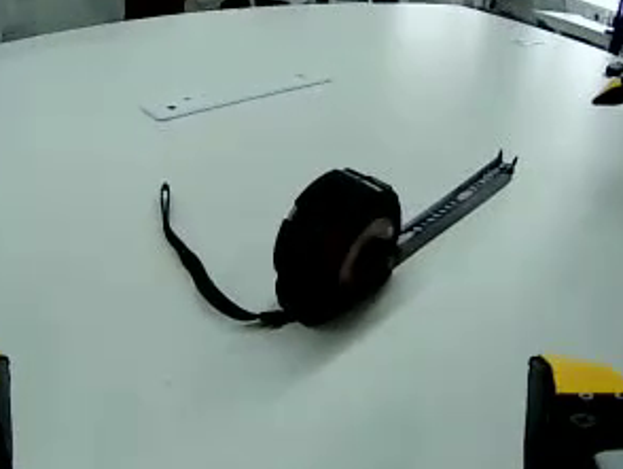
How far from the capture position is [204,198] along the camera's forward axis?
0.380 m

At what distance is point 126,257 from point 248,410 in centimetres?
15.1

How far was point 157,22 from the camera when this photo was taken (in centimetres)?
96.9

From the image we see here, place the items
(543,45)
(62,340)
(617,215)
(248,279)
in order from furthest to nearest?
(543,45), (617,215), (248,279), (62,340)

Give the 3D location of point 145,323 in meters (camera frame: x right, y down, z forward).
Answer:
(-0.103, 0.059, 0.264)

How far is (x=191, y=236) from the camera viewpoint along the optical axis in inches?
13.26

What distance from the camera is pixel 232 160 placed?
44.2cm

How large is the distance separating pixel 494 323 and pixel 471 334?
24 millimetres

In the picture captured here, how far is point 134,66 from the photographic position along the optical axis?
657 mm

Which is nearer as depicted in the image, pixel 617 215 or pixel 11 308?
pixel 11 308

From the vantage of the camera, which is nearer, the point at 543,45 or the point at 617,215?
the point at 617,215

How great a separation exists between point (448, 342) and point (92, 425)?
21.8 centimetres

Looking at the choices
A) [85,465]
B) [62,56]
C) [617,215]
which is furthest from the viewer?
[62,56]

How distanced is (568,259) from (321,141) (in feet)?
0.974

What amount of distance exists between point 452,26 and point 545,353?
133.9cm

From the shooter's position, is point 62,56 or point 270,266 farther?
point 62,56

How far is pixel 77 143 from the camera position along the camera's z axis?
0.434 m

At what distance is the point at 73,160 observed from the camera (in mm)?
404

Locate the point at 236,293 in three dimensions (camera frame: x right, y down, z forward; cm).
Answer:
(-5.0, 4.1, 29.6)

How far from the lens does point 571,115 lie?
2.273ft

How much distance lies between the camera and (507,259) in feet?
1.152

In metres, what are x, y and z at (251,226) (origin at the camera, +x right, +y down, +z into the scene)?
(-0.049, -0.007, 0.358)

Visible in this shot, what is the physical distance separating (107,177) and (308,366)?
266 millimetres
